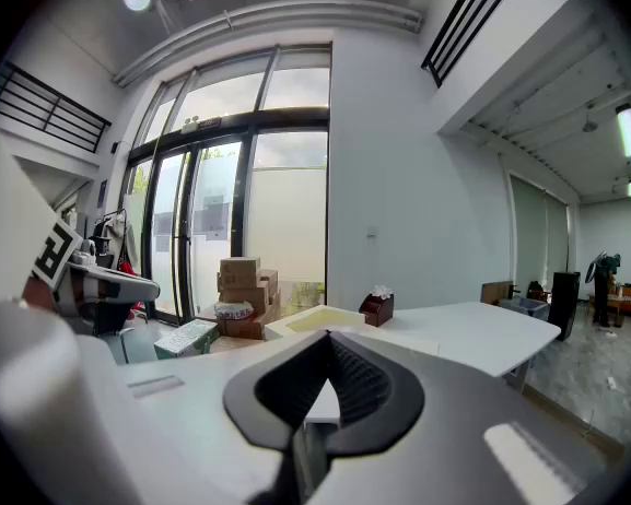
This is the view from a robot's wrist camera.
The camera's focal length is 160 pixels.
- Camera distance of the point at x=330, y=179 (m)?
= 1.35
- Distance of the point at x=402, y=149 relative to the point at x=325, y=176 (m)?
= 0.84
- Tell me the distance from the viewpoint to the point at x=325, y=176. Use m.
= 1.67
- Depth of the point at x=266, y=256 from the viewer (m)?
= 1.74
